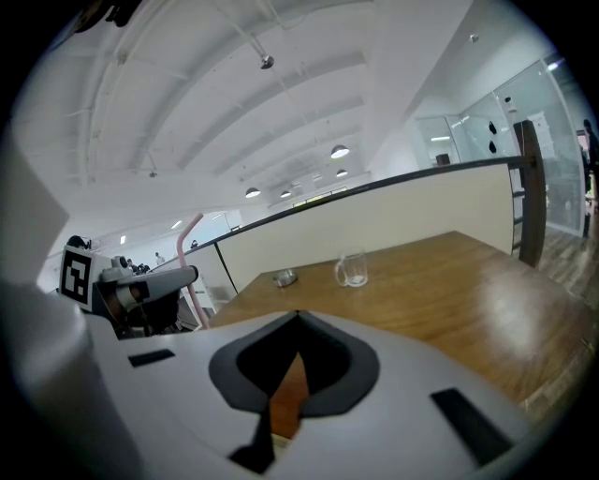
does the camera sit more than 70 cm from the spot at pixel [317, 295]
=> no
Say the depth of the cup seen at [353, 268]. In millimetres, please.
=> about 380 mm
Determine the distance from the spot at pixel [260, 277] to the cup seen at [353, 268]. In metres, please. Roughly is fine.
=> about 0.53 m
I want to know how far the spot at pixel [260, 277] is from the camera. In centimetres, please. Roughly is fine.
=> about 74 cm
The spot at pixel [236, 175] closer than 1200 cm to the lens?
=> yes
